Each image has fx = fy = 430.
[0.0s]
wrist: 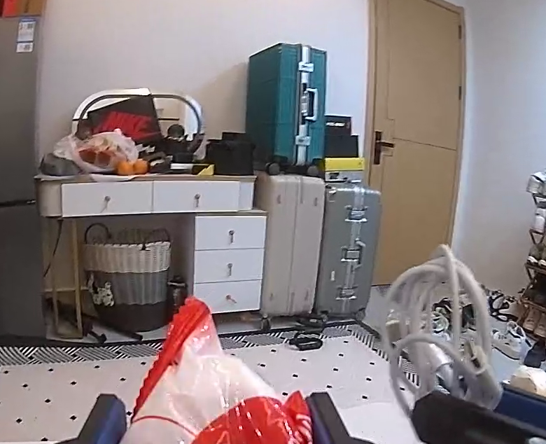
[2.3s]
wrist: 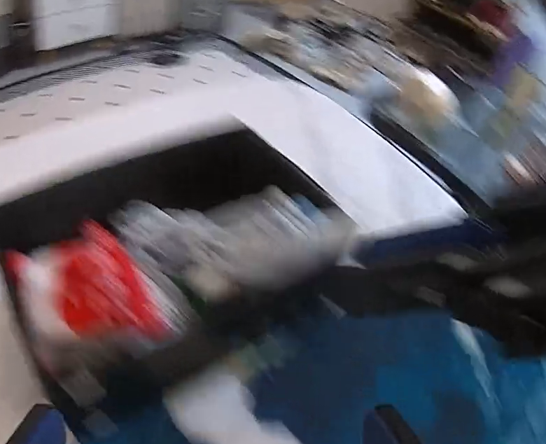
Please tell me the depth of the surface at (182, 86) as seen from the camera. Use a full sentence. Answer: The camera is separated from the surface at (182, 86) by 5 feet.
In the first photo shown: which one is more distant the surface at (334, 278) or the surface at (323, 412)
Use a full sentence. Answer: Between the surface at (334, 278) and the surface at (323, 412), the object deeper in the scene is the surface at (334, 278).
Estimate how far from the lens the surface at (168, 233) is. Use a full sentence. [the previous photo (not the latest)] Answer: Relative to the camera, the surface at (168, 233) sits at a depth of 6 feet.
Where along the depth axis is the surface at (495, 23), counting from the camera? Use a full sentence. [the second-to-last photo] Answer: Along the camera's viewing axis, the surface at (495, 23) is 8 feet out.
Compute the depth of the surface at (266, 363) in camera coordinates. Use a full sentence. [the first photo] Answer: The camera sees the surface at (266, 363) at a depth of 5 feet.
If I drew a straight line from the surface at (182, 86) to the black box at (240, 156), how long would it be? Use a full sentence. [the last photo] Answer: distance from the surface at (182, 86) to the black box at (240, 156) is roughly 5 feet
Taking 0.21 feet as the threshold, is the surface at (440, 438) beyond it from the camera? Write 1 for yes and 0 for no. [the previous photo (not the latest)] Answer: 1
